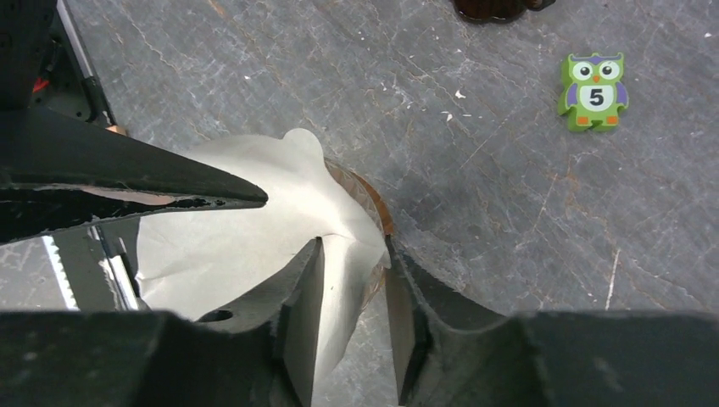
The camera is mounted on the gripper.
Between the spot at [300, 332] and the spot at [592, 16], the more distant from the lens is the spot at [592, 16].
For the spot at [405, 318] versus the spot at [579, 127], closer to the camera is the spot at [405, 318].
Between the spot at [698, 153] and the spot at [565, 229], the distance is 14 centimetres.
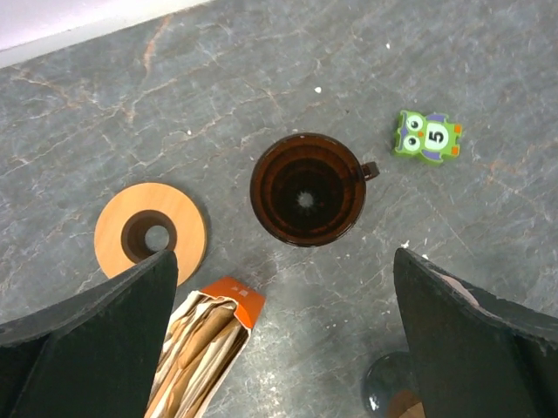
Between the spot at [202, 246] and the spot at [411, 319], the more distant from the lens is the spot at [202, 246].
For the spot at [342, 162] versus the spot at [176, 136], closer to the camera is the spot at [342, 162].
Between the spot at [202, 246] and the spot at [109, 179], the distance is 14 centimetres.
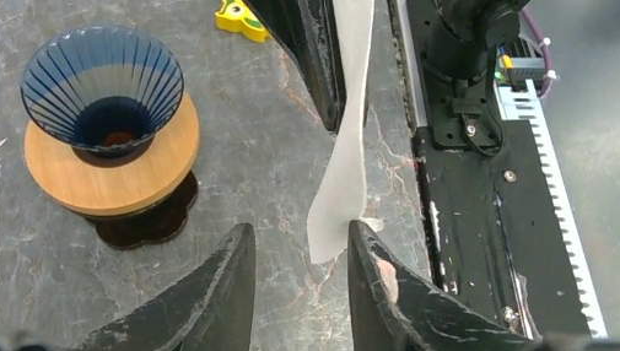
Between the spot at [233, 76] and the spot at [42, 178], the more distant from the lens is the spot at [233, 76].
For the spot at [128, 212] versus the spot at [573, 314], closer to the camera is the spot at [128, 212].
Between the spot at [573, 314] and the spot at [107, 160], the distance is 38 centimetres.
